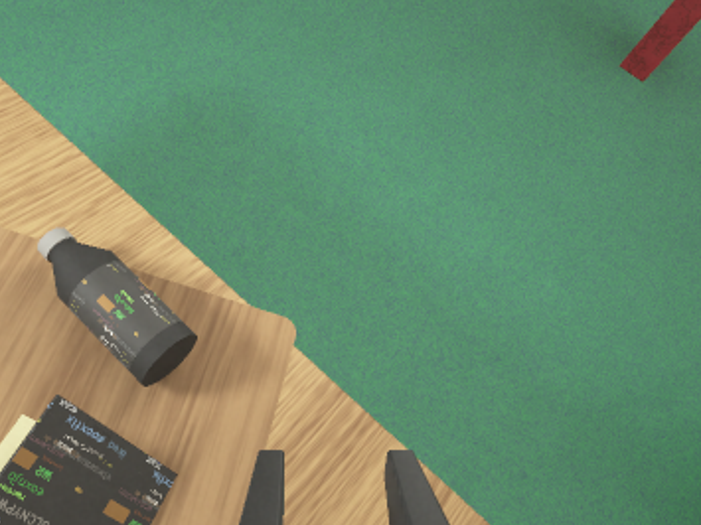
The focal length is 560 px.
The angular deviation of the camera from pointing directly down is 37°.
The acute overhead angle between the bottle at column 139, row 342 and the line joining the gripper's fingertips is 42°.
